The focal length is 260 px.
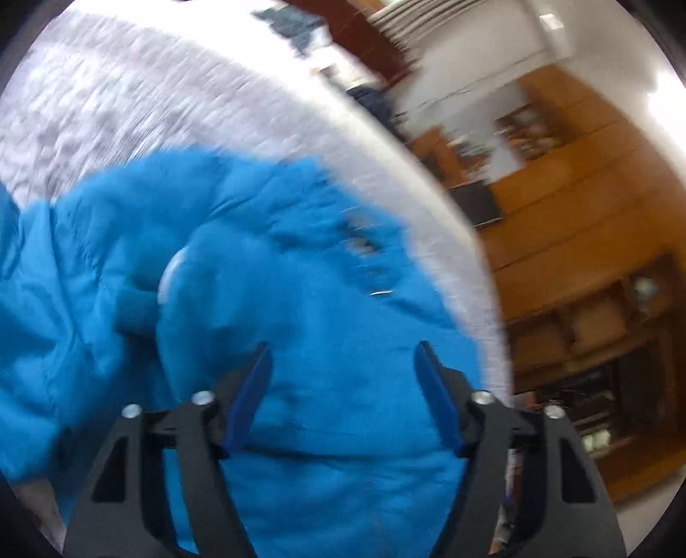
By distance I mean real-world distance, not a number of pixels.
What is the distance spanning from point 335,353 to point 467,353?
228mm

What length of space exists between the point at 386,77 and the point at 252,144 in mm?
2653

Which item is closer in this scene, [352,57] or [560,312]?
[560,312]

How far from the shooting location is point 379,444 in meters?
0.17

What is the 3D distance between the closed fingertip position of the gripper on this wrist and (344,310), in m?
0.07

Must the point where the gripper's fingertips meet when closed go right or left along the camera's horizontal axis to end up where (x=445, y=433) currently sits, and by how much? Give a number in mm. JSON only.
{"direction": "right", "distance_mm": 34}

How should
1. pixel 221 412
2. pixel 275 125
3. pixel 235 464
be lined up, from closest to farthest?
pixel 221 412 < pixel 235 464 < pixel 275 125

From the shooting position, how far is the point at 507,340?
1.64m

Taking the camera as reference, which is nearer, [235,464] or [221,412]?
[221,412]

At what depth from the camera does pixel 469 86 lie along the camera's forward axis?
2043 millimetres

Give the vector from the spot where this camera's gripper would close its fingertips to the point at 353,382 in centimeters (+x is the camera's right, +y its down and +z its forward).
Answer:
(0.6, 3.5, 4.3)

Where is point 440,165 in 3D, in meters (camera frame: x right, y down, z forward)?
(0.925, -1.137, 2.286)

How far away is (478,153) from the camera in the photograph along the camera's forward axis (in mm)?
2677

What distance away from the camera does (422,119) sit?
8.220ft

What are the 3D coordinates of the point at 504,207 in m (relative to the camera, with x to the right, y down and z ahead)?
(1.196, -0.557, 1.668)

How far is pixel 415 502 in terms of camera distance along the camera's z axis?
0.16 meters

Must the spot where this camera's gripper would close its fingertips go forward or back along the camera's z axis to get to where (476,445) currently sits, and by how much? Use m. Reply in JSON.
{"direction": "back", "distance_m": 0.073}

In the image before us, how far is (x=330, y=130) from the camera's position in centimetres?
33.2

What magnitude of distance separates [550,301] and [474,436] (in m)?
1.71

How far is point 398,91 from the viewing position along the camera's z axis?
221.1 cm

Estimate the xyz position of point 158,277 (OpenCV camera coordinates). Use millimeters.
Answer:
(-95, -2, 109)

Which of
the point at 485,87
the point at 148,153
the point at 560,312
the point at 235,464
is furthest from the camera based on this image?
the point at 485,87

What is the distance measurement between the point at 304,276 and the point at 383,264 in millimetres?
111

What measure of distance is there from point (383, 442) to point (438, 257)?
1.140 feet

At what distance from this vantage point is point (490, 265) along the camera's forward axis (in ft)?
5.41

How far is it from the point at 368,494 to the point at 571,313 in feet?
5.74
